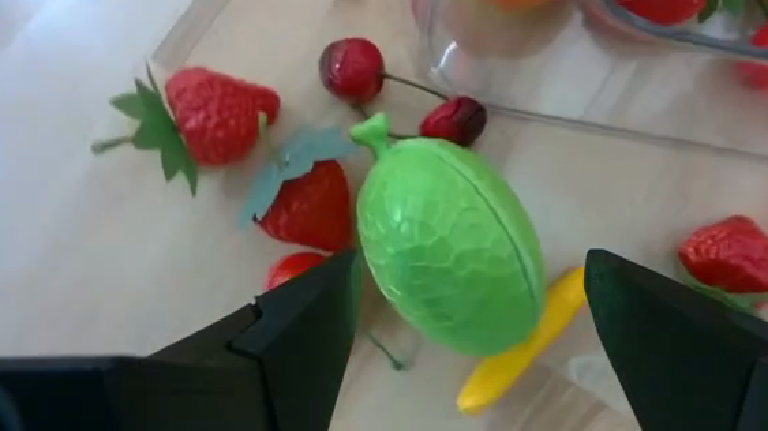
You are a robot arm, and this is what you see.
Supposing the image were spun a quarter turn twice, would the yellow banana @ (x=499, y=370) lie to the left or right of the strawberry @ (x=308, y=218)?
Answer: left
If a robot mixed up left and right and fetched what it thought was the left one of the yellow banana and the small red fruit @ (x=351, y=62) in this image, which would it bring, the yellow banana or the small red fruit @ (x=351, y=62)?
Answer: the yellow banana
